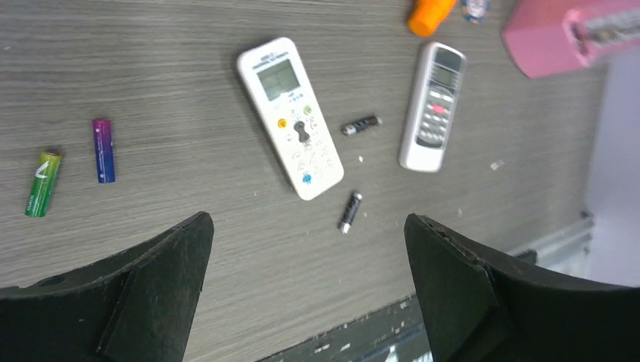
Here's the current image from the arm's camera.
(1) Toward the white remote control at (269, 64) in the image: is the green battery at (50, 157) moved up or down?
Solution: Up
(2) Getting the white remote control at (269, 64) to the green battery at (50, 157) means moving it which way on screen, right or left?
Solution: Left
